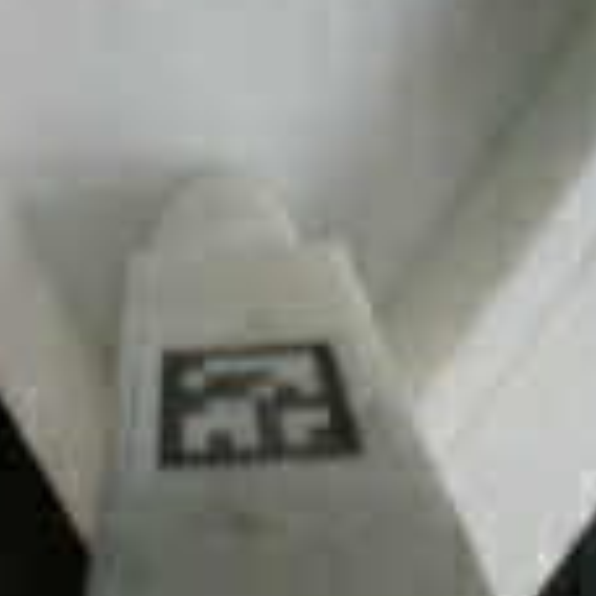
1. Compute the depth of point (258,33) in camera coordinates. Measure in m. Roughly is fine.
Point (258,33) appears at a camera distance of 0.14 meters.
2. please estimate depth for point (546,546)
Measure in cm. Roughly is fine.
The camera sees point (546,546) at a depth of 14 centimeters.
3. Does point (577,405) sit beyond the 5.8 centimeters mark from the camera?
yep
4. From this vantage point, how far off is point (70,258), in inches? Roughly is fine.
The camera sees point (70,258) at a depth of 6 inches.
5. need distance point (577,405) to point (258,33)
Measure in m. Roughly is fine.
Measured point to point, point (577,405) and point (258,33) are 0.06 meters apart.
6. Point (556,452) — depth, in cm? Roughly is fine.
The distance from the camera to point (556,452) is 13 centimeters.
